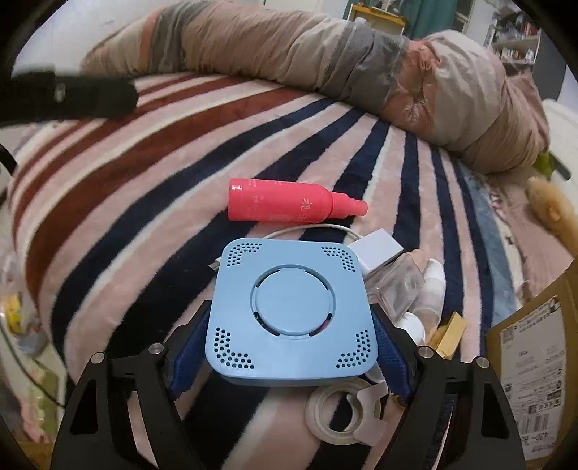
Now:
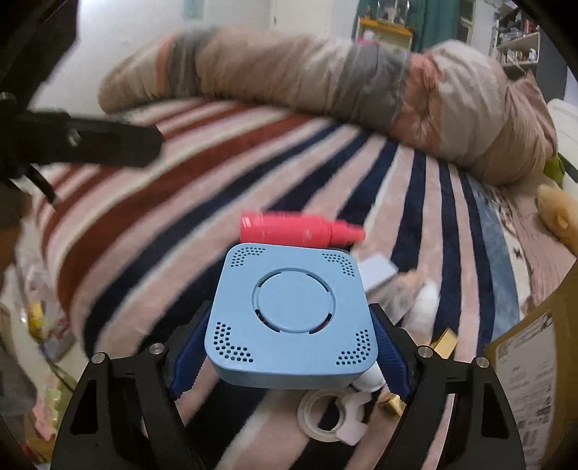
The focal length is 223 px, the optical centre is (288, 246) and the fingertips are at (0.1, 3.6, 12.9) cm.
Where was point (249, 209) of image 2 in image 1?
[239, 178]
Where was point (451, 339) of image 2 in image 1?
[460, 323]
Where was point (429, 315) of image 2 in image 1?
[439, 297]
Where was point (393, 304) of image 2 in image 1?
[403, 285]
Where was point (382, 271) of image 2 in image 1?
[387, 248]
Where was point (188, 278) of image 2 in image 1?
[166, 255]
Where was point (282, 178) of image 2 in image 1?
[272, 147]
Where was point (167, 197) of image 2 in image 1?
[146, 168]
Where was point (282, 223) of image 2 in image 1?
[278, 189]
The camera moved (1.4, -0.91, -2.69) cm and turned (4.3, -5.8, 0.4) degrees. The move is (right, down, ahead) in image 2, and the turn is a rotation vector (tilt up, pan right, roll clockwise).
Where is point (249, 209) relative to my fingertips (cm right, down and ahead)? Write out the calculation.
Match in image 1: (239, 178)
Lens distortion: too large to triangulate
Depth by eye: about 24.2 cm
Right of the camera = (x - centre x) * depth / focal length = (249 - 288) * 24.2 / 223 = -4.2 cm
Down from the camera = (y - centre y) * depth / focal length = (209 - 246) * 24.2 / 223 = -4.0 cm
From the fingertips = (right, down, depth) - fingertips = (-4.2, -4.0, 24.2) - (0.1, 3.6, 12.9) = (-4.3, -7.6, 11.3) cm
Between the fingers? no
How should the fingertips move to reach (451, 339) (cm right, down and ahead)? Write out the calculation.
Match in image 1: (460, 323)
Lens distortion: too large to triangulate
Depth by eye: about 14.3 cm
Right of the camera: about 14.1 cm
Down from the camera: about 8.1 cm
From the fingertips = (right, down, depth) - fingertips = (14.1, 8.1, 14.3) - (0.1, 3.6, 12.9) = (14.0, 4.5, 1.4) cm
Between the fingers? no
